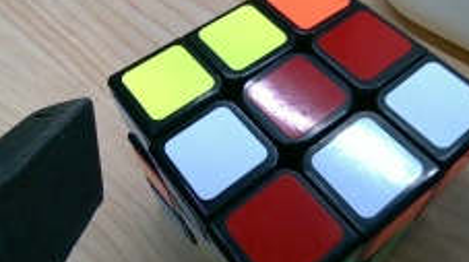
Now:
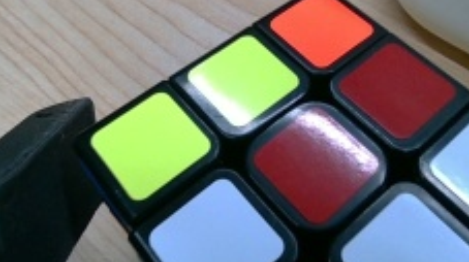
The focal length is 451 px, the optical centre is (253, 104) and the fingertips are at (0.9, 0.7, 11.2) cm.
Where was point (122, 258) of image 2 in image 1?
[139, 210]
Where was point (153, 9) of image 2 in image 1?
[168, 5]
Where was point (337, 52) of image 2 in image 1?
[319, 18]
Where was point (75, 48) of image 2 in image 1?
[99, 38]
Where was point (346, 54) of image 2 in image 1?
[325, 19]
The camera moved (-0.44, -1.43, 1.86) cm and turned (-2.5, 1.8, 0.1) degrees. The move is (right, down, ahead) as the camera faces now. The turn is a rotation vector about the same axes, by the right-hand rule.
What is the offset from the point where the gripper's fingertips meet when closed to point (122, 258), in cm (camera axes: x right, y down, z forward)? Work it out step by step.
In image 1: (139, 210)
Lens distortion: small
With the camera's turn undone = (139, 210) rotated by (2.5, -1.8, -0.1) degrees = (125, 190)
Shift in y = 190 - 258 = -68 px
Pixels from centre = 190 - 104 = 86 px
Depth = (focal length · move down - pixels from centre · move ahead) / shift = (451 · (-1.43) - 86 · 1.86) / (-68) = (-644.93 - 159.96) / (-68) = -804.89 / (-68) = 11.8 cm
Right of the camera = (x - centre x) · depth / focal length = (122 - 253) · 11.8 / 451 = -3.4 cm
Down from the camera = (y - centre y) · depth / focal length = (258 - 104) · 11.8 / 451 = 4.0 cm
Offset = (right, down, depth) - fingertips = (-3.4, 4.0, 11.8) - (0.9, 0.7, 11.2) = (-4.3, 3.3, 0.6) cm
Is that point where the fingertips would close? no
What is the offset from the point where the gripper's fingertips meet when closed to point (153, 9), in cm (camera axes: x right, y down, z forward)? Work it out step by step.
In image 1: (168, 5)
Lens distortion: small
With the camera's turn undone = (168, 5) rotated by (2.5, -1.8, -0.1) degrees = (152, -16)
Shift in y = -16 - 9 = -25 px
Pixels from centre = -16 - 104 = -120 px
Depth = (focal length · move down - pixels from centre · move ahead) / shift = (451 · (-1.43) - (-120) · 1.86) / (-25) = (-644.93 - (-223.2)) / (-25) = -421.73 / (-25) = 16.9 cm
Right of the camera = (x - centre x) · depth / focal length = (153 - 253) · 16.9 / 451 = -3.7 cm
Down from the camera = (y - centre y) · depth / focal length = (9 - 104) · 16.9 / 451 = -3.6 cm
Offset = (right, down, depth) - fingertips = (-3.7, -3.6, 16.9) - (0.9, 0.7, 11.2) = (-4.6, -4.3, 5.7) cm
Is that point where the fingertips would close? no
